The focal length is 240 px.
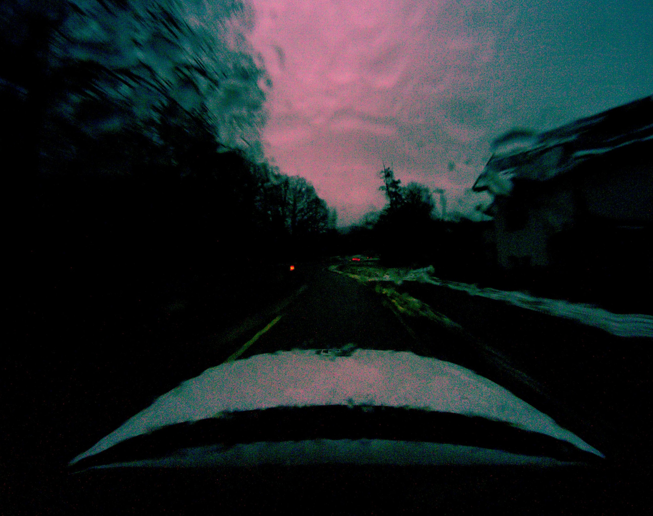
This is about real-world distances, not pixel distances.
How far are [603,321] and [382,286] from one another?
881cm

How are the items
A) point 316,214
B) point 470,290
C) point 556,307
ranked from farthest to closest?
point 316,214 → point 470,290 → point 556,307

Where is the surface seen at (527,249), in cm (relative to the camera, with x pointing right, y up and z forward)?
(1163, 39, 1444)

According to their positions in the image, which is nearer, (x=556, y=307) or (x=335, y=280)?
(x=556, y=307)

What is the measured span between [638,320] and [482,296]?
400 centimetres

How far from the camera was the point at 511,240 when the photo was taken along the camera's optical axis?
625 inches

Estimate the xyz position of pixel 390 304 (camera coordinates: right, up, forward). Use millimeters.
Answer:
(1991, -1587, 8155)

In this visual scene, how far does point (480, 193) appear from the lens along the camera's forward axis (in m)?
16.3

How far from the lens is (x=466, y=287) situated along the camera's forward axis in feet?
35.5

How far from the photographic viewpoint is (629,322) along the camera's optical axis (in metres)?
4.94

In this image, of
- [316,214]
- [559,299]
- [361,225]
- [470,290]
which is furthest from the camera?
[316,214]

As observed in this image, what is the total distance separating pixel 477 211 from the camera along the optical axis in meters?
20.4

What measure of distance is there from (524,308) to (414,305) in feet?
9.29

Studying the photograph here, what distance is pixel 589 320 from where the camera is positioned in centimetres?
523

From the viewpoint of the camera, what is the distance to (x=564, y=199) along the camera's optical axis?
41.4 ft

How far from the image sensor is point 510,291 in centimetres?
988

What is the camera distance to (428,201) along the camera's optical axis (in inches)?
1437

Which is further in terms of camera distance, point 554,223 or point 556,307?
point 554,223

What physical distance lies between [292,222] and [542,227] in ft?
220

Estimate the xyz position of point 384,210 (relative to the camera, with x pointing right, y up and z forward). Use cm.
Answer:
(765, 653, 3482)

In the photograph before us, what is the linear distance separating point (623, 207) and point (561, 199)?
2.45 meters

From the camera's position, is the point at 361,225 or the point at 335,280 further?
the point at 361,225

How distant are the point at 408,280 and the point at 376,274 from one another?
7593 millimetres
